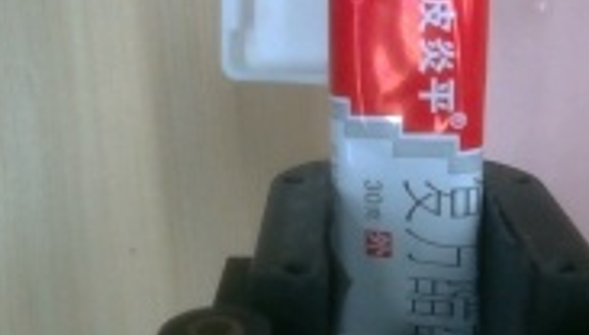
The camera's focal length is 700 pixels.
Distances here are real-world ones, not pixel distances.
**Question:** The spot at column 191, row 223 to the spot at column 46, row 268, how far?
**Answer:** They're about 5.6 centimeters apart.

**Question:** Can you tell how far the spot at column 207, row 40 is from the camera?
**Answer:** About 24.8 centimeters.

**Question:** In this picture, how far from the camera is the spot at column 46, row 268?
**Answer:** 26.4 centimeters.

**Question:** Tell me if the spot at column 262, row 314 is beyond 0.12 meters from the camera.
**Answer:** no

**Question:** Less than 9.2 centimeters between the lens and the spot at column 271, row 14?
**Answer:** no

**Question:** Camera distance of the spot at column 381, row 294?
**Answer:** Around 8.4 centimeters.

